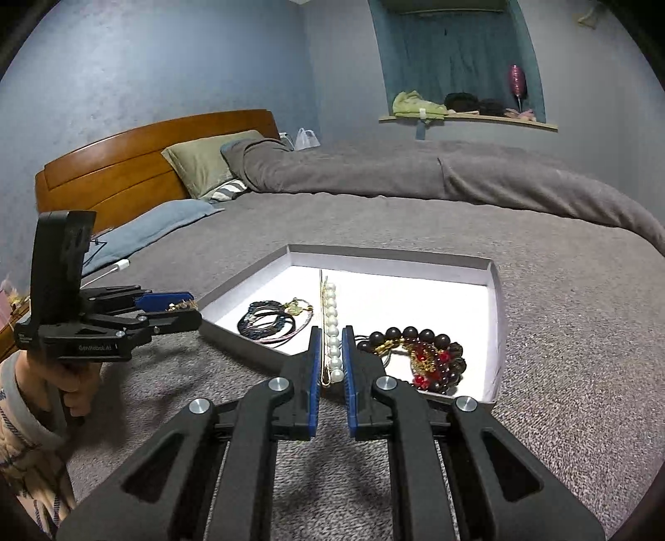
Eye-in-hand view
<question>Depth reading at the pearl hairpin at (331, 312)? Roughly is fine. Reply in plain English.</question>
<answer>The pearl hairpin at (331, 312) has a depth from the camera of 131 mm.</answer>
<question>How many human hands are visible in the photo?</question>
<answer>One hand</answer>
<question>Need the camera-distance difference: the wooden headboard at (124, 166) minus the spot at (415, 372). Roughly is fine. Reply in plain English.</question>
<answer>The depth of the wooden headboard at (124, 166) minus the depth of the spot at (415, 372) comes out to 757 mm.</answer>
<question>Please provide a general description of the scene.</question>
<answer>The photo shows a bedroom in which a shallow container holding assorted accessories rests on a bed with a grey cover. A dark gripper reaches in from the bottom of the view, and a person at the left holds a similar device. Pillows, a headboard and a curtained window recess appear in the background.</answer>
<question>From this vantage point, how far off is the rolled duvet at (415, 175)? Roughly is fine. Reply in plain English.</question>
<answer>The depth of the rolled duvet at (415, 175) is 680 mm.</answer>
<question>In this picture, how far from the camera is the spot at (317, 89)? Roughly is fine. Reply in plain English.</question>
<answer>The picture puts the spot at (317, 89) at a depth of 2148 mm.</answer>
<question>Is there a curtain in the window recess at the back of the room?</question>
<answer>Yes, there is</answer>
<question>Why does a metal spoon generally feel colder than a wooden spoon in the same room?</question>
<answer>Metal conducts heat away from the skin more quickly than wood does.</answer>
